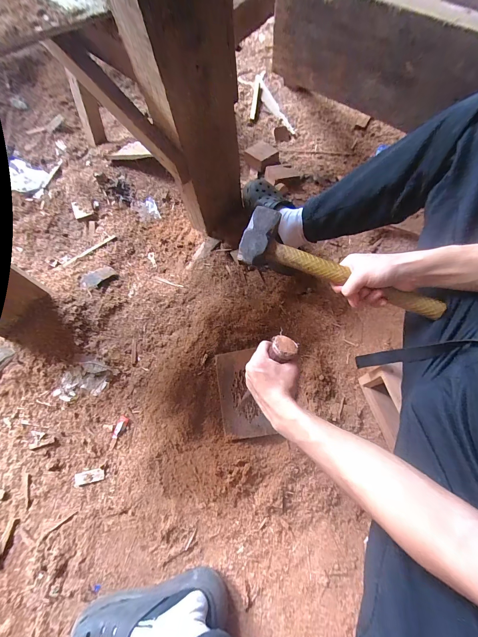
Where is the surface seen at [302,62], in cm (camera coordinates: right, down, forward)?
(11.9, -48.5, 51.7)

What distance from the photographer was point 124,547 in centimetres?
53.9

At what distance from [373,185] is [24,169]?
1183 millimetres

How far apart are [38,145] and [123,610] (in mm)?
1381

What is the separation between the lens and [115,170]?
36.59 inches

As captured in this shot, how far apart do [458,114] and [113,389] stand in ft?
2.596

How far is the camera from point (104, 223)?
2.767 ft

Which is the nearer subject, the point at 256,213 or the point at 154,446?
the point at 256,213

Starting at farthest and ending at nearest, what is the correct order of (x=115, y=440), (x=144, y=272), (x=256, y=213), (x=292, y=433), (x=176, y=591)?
(x=144, y=272) > (x=115, y=440) > (x=176, y=591) > (x=256, y=213) > (x=292, y=433)

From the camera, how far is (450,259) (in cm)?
34.3

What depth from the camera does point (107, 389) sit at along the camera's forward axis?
635 millimetres

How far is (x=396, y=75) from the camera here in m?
0.449

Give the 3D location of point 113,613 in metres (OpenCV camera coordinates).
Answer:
(-0.213, 0.498, 0.462)

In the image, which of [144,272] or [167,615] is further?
[144,272]

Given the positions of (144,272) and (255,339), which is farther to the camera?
(144,272)

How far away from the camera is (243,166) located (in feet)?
3.057

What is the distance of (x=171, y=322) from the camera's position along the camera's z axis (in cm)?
68.8

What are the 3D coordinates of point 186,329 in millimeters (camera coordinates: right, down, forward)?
(-130, 28, 680)

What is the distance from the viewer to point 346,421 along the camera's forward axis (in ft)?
1.894

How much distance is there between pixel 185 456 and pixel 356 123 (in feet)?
3.714

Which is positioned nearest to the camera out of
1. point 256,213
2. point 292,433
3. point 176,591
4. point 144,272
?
point 292,433

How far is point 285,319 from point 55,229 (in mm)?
794

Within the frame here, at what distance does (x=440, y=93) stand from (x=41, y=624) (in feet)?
3.737
